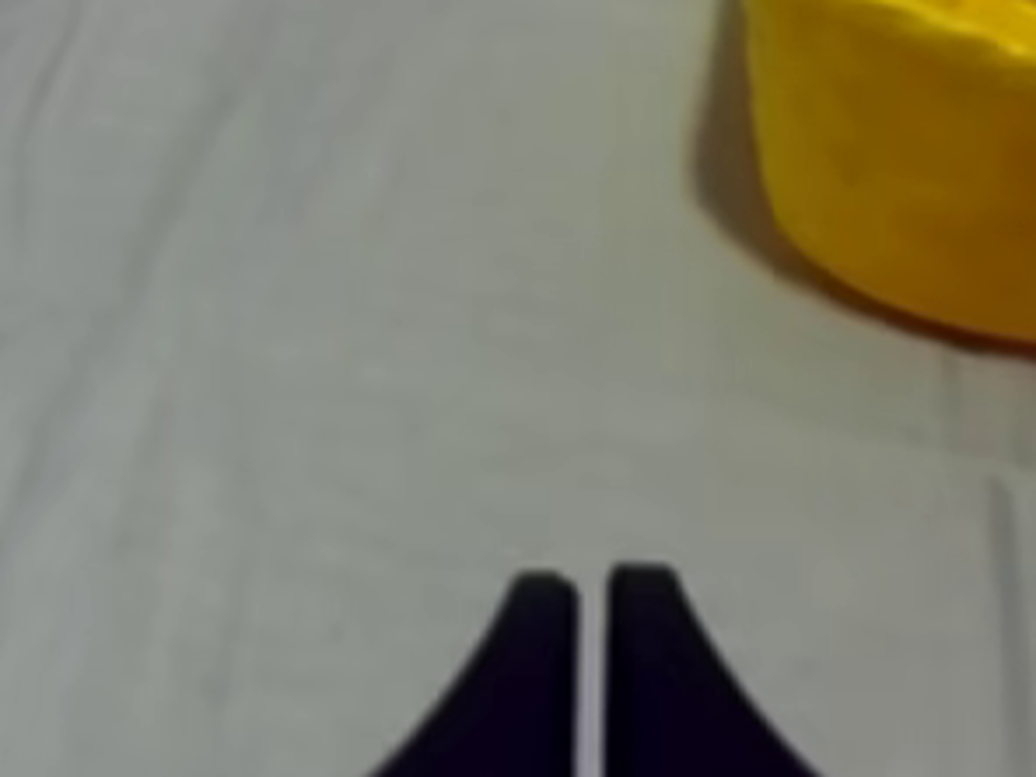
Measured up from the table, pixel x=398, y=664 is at 0.0 inches.
